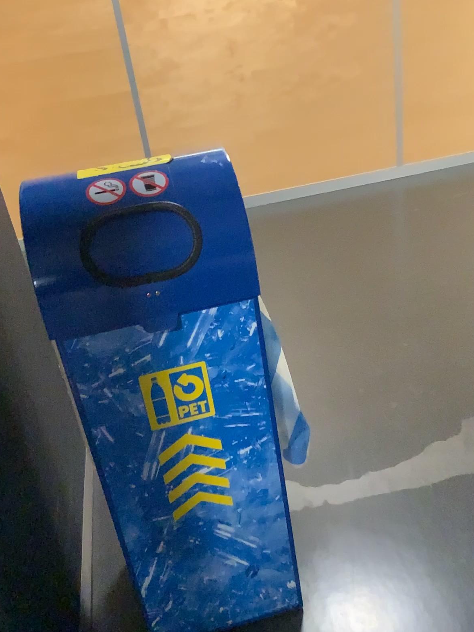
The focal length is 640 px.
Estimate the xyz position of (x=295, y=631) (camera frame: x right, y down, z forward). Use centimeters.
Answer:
(14, 73, 151)

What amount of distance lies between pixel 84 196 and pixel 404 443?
1340 millimetres

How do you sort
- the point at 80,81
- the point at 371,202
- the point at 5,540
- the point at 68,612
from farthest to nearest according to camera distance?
1. the point at 371,202
2. the point at 80,81
3. the point at 68,612
4. the point at 5,540

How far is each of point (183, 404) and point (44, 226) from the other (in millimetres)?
418

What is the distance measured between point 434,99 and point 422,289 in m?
1.86

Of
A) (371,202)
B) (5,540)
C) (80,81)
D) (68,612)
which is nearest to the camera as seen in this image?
(5,540)

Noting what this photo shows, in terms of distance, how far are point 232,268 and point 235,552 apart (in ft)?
2.26

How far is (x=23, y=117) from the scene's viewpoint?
374 centimetres

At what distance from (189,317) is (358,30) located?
3.29 metres

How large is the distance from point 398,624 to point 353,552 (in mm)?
227

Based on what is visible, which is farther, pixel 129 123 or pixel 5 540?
pixel 129 123

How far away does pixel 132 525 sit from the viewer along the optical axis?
1.37 metres

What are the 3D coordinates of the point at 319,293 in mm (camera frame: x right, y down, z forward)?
(386, -108, 2982)

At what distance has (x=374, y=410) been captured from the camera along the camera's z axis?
2175mm

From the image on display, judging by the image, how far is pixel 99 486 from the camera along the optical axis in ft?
4.90

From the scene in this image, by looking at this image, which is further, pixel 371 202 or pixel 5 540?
pixel 371 202

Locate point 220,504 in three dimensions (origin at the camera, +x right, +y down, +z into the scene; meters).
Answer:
(-0.04, 0.40, 1.38)

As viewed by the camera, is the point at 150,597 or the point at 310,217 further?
the point at 310,217

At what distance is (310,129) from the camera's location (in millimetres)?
4073

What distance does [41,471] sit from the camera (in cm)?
140

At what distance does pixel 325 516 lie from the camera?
5.89 feet

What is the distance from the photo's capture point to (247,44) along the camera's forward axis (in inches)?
148

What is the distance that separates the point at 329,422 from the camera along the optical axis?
7.02 feet
